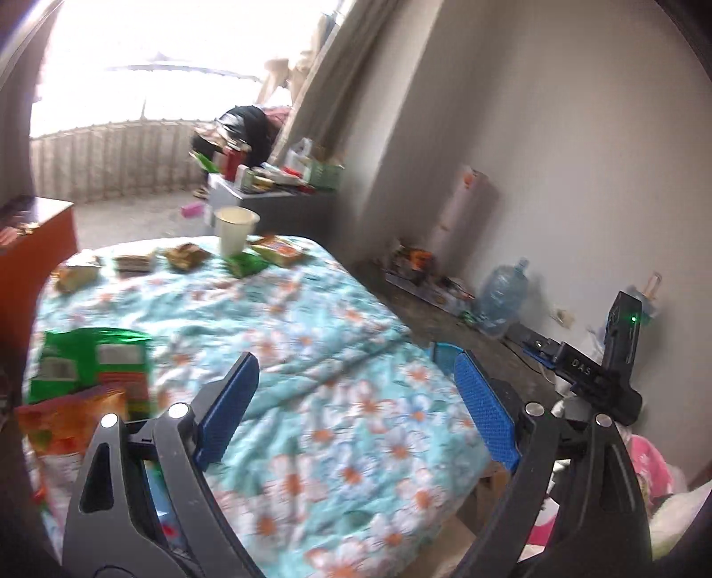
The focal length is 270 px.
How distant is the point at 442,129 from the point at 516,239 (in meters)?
0.84

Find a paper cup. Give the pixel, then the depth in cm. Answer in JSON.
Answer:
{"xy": [235, 231], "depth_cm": 43.4}

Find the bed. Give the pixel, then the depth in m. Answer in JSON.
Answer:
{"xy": [312, 338], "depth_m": 0.370}

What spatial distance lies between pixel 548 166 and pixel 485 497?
1.69 m

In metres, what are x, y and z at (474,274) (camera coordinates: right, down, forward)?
(0.780, -0.053, 1.727)

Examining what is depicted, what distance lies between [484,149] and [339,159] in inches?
37.33

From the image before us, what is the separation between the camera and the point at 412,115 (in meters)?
1.26

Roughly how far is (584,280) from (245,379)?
182.5 cm

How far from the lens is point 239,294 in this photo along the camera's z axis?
39.5 cm

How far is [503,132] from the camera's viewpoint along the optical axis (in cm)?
136.2

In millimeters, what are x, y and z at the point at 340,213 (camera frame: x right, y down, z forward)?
(-105, -408, 1565)

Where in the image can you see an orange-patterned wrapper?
[71, 423]

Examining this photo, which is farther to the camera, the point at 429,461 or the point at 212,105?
the point at 212,105

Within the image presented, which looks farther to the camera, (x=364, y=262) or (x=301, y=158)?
(x=364, y=262)

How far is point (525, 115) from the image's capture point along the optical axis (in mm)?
1225

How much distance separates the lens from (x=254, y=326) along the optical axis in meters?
0.36

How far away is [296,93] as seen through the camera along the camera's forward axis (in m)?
1.69

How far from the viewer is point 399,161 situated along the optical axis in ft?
4.67

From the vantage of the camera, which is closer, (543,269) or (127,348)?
(127,348)

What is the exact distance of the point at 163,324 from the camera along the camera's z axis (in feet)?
0.94

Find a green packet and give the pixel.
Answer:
[96, 360]
